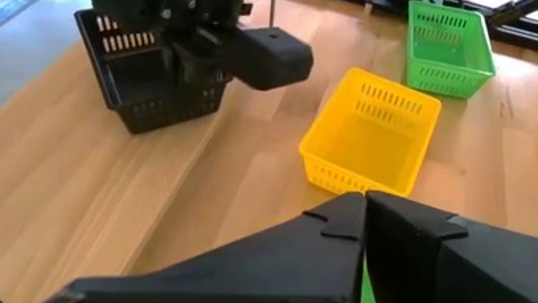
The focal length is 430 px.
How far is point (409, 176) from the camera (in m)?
0.452
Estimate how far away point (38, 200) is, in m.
0.360
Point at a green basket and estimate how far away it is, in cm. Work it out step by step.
Position in the image: (448, 50)
Edge pixels: (409, 48), (491, 51)
Size in pixels = sqrt((491 - 409)^2 + (51 - 48)^2) = 82 px
Actual size ≈ 12.3 cm
Distance = focal length * actual size / size in pixels = 430 * 12.3 / 82 = 64.5 cm
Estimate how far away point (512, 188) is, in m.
0.506
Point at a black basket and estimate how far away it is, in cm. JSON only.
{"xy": [152, 103], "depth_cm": 40.1}
